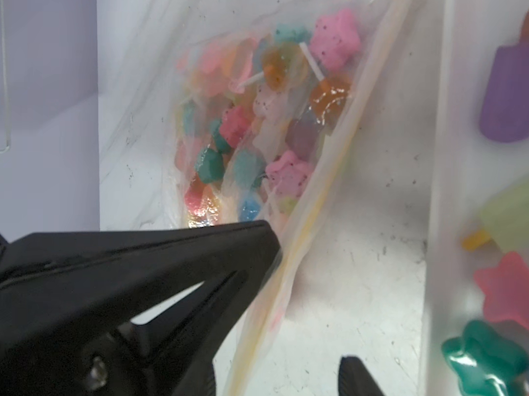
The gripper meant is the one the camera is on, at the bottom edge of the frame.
(1) I need to point straight at the ziploc bag at (276, 81). How much left/right, how much up/down, in millimeters? Number only. Count right and up as positive.
Solution: 1, 57
(2) How much reach is still needed along the approach axis to get level with the ziploc bag at (276, 81), in millimeters? Number only.
Solution: 118
